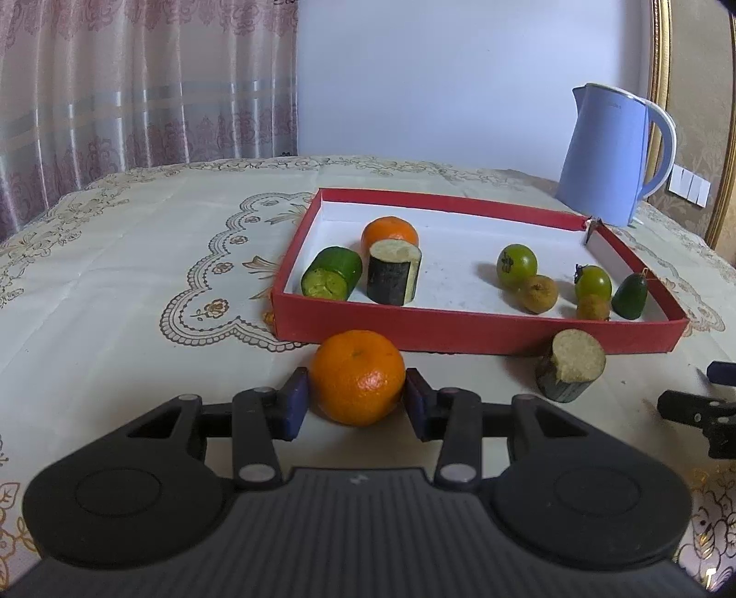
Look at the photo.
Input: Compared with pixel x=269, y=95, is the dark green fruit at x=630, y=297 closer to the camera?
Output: yes
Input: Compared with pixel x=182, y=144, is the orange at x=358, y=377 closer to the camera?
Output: yes
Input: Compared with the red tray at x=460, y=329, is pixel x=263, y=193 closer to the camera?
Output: no
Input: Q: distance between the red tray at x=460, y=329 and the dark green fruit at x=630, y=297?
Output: 17.9 cm
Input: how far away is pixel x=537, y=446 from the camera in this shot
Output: 6.4 cm
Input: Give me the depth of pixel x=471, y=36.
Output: 83.9 cm
